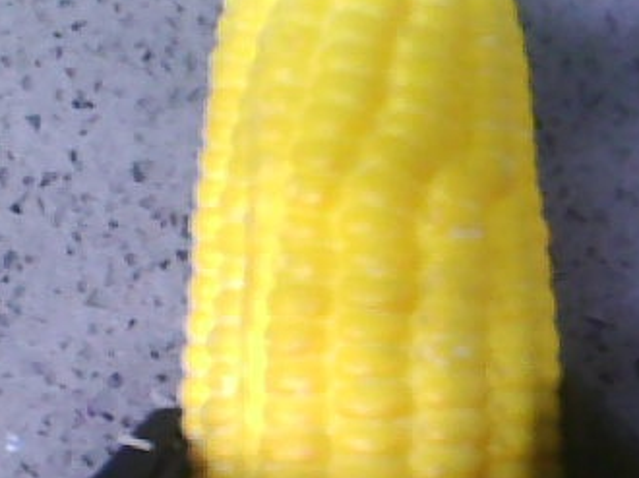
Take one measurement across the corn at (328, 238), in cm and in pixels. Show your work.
Physical size ≈ 4.1 cm
Endpoints: (194, 238), (547, 238)
Apparent size = 547 − 194 = 353 px
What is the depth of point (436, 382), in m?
0.10
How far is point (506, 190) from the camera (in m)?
0.11
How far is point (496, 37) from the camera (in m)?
0.11
